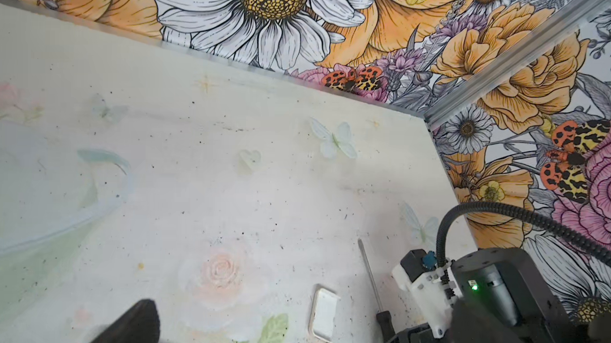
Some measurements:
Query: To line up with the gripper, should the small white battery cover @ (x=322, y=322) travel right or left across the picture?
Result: Left
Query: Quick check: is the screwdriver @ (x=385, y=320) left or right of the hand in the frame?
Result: Right
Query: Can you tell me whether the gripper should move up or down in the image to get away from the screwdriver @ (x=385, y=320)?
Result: Up
